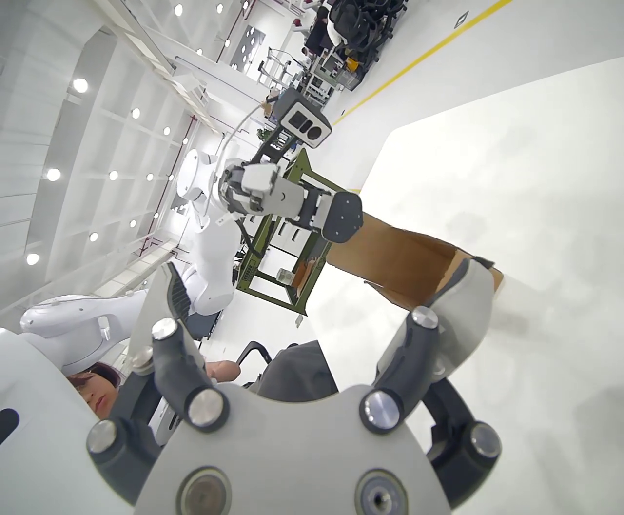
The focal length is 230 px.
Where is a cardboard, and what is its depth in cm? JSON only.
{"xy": [406, 265], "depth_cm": 31.0}
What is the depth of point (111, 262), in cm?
536.4
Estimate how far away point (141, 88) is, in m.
4.450
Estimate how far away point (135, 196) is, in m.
5.417
